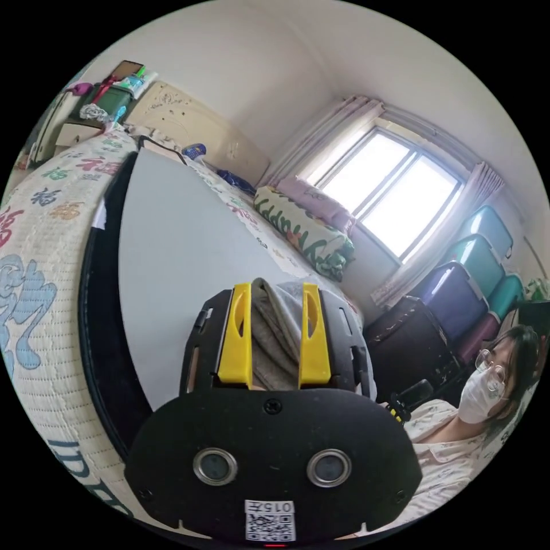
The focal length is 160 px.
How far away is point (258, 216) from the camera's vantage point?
53.17 inches

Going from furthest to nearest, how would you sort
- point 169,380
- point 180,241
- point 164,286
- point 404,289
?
1. point 404,289
2. point 180,241
3. point 164,286
4. point 169,380

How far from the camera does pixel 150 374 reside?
0.117m

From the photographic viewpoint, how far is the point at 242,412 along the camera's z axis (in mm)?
43

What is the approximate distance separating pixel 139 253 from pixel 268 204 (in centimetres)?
141.7

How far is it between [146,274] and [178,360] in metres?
0.138

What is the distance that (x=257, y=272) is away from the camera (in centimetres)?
45.6

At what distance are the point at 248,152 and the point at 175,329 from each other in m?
2.836

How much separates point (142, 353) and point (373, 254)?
1.907 m

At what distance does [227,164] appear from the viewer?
2017mm

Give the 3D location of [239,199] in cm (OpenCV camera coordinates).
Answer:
(-34.9, -74.5, 133.6)

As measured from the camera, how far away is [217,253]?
0.385m

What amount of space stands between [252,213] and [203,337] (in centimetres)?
128.3

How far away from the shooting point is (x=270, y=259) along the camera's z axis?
24.19 inches

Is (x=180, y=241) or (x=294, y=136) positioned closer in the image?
(x=180, y=241)

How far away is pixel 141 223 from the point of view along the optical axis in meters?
0.252

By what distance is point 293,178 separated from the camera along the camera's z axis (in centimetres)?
159.2

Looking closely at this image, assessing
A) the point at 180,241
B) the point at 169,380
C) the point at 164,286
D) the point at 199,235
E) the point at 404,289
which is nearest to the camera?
the point at 169,380

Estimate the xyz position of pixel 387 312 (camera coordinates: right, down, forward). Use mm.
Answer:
(1002, 290, 1253)

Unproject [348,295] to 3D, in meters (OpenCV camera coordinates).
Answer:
(0.738, 0.158, 1.580)

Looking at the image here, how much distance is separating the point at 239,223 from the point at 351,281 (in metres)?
1.392

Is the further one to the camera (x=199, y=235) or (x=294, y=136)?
(x=294, y=136)

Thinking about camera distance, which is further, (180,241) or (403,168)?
(403,168)
